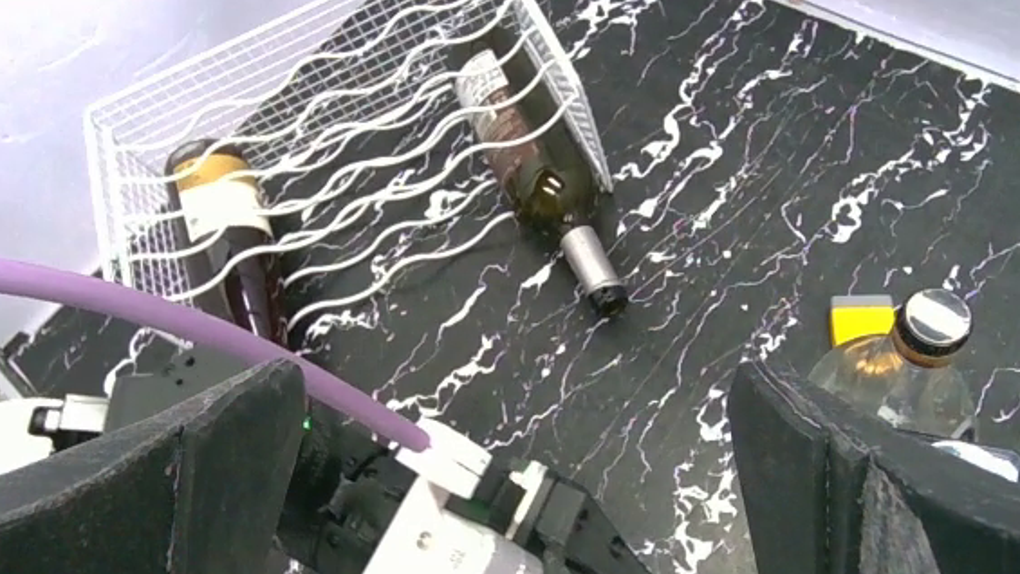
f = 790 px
[request] Which of the wine bottle at pixel (544, 175) or the silver cap at pixel (932, 316) would come nearer the other if slid leftward in the camera's view?
A) the silver cap
B) the wine bottle
[reply] A
[request] To set a cup at the far right of the pair in the image, next to which object should it go, the wine bottle at pixel (544, 175) or the silver cap at pixel (932, 316)?
A) the wine bottle
B) the silver cap
[reply] B
[request] If y counts upward from the bottom of the image, does min(y of the silver cap at pixel (932, 316), y of the wine bottle at pixel (544, 175)) equal the y of the silver cap at pixel (932, 316)?
A) yes
B) no
[reply] A
[request] Were the photo printed and hung upside down on a wall, which of the silver cap at pixel (932, 316) or the wine bottle at pixel (544, 175) would be seen nearer the floor?
A) the silver cap
B) the wine bottle
[reply] B
